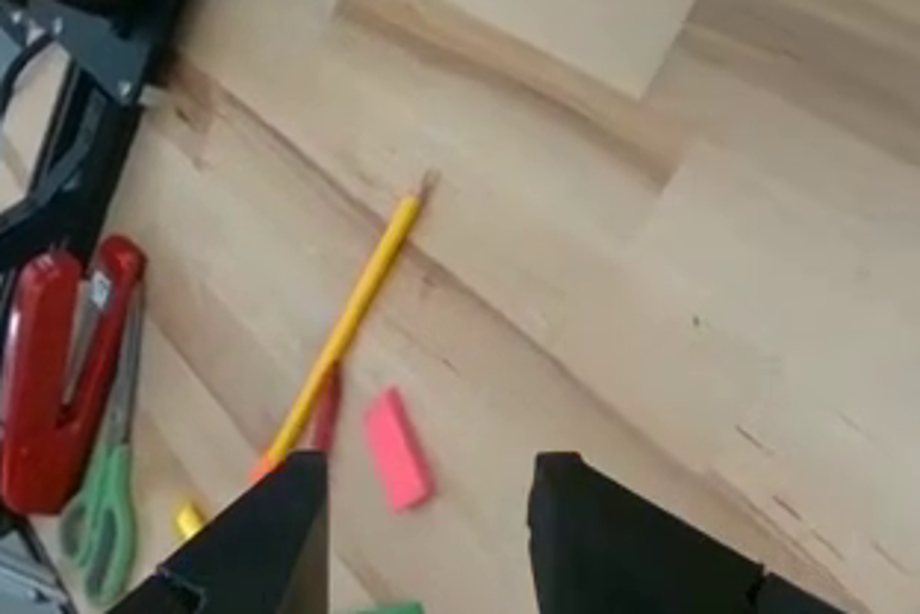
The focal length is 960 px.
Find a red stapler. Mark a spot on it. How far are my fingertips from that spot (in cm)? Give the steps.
Where the fingertips would meet: pixel (440, 489), depth ≈ 10.9 cm
Red stapler: pixel (66, 320), depth ≈ 55.8 cm
Ahead = object depth − fingertip depth = 55.8 − 10.9 = 44.9 cm
Right of the fingertips ≈ -17.5 cm
Down from the fingertips ≈ -2.2 cm
Distance = √(ahead² + right² + down²) = √(44.9² + (-17.5)² + (-2.2)²) = 48.2 cm
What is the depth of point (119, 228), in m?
0.593
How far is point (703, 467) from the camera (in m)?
0.309
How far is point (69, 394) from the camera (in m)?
0.578
